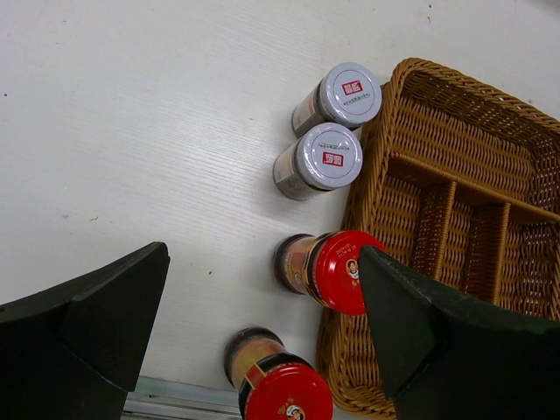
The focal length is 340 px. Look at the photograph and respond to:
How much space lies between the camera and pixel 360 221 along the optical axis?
0.35 m

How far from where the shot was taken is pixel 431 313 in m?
0.08

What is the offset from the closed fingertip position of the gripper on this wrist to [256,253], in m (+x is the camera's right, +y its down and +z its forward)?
(-0.013, 0.027, 0.232)

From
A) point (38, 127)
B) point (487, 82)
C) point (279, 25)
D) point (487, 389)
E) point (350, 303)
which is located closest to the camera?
point (487, 389)

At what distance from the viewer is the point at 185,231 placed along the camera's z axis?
0.36 metres

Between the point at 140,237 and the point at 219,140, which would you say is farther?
the point at 219,140

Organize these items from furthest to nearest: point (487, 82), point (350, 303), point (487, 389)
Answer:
point (487, 82) → point (350, 303) → point (487, 389)

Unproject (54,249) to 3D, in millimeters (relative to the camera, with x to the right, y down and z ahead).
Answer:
(-211, 35, 328)

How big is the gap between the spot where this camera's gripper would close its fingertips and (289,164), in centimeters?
20.0

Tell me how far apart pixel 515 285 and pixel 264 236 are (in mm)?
360

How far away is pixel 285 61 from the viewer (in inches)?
16.18

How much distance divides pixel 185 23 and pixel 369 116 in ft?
0.76

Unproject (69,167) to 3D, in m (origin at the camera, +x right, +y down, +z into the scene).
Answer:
(-0.202, -0.045, 0.338)

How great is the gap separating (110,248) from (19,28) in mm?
236

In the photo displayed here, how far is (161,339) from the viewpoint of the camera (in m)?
0.35

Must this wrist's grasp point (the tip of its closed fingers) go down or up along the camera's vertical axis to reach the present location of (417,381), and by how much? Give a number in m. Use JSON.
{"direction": "down", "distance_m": 0.026}

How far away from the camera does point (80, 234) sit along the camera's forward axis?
33.6cm

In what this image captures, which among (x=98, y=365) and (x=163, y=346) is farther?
(x=163, y=346)

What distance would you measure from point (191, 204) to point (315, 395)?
0.22 m

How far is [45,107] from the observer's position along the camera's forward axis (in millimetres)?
336

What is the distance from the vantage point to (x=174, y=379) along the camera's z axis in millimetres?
347

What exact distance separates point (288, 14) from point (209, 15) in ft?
0.32

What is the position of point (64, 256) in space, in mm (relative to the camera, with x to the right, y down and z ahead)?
(-203, 42, 330)

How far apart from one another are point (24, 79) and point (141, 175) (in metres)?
0.14

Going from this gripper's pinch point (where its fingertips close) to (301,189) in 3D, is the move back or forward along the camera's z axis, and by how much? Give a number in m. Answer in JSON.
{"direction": "forward", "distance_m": 0.194}

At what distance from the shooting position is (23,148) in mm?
328

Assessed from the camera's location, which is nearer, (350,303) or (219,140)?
(350,303)
